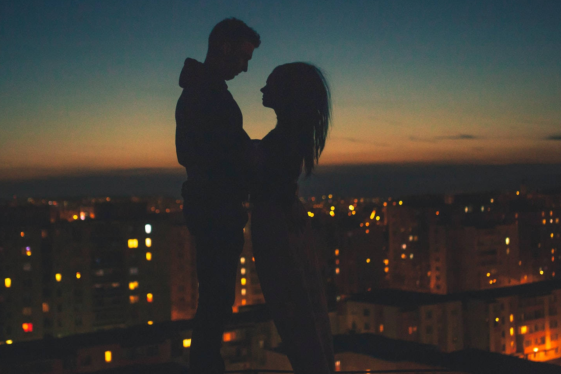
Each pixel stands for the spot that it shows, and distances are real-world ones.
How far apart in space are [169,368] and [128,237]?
20085 millimetres

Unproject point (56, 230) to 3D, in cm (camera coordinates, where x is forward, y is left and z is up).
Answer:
(2552, 959, -184)

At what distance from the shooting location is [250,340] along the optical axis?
717 inches

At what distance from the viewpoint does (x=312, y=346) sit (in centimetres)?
267

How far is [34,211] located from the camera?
27.9m

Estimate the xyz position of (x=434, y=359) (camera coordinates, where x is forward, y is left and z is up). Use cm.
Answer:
(1146, -286, -321)

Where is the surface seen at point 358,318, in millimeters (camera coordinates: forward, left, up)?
(22410, -2841, -4832)

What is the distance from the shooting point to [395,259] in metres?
41.5

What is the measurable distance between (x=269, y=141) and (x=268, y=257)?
1.70ft

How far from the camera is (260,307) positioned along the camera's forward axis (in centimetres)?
2266

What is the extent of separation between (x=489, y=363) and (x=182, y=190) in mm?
7736

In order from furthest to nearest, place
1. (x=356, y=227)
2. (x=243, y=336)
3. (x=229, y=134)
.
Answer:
(x=356, y=227), (x=243, y=336), (x=229, y=134)

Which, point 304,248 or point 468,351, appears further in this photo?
point 468,351

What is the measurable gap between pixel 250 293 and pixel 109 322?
382 inches

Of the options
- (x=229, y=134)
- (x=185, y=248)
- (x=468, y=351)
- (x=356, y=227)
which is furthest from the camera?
(x=356, y=227)

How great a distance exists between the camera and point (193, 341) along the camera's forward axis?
9.45 feet

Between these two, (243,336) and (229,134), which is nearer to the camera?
(229,134)

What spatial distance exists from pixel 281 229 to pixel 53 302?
2494 cm

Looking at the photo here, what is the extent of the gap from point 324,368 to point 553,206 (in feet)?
157

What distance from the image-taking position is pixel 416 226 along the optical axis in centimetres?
4056

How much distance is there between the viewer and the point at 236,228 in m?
2.78

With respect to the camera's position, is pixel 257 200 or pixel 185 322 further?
pixel 185 322

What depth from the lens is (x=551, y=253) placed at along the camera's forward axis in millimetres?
41750
